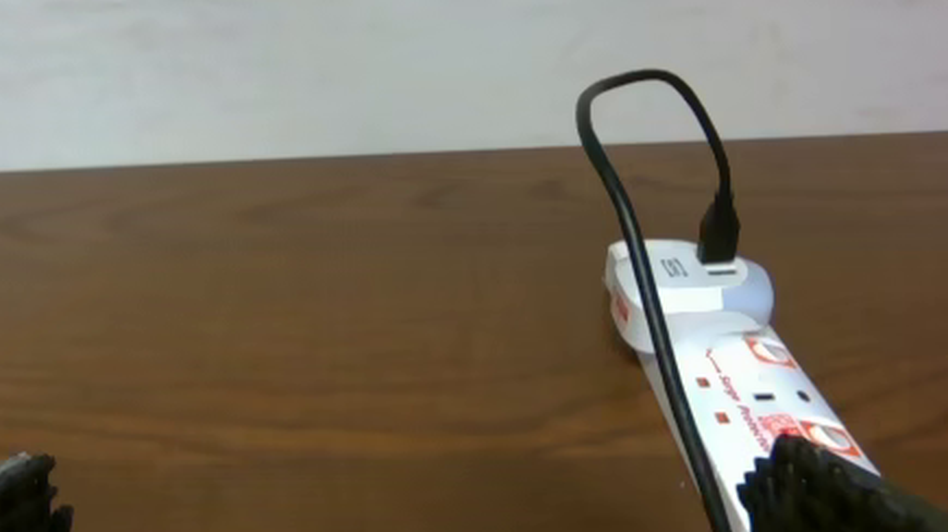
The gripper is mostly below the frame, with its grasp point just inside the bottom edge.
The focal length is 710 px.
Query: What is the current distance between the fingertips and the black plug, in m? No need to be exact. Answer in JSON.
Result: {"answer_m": 0.29}
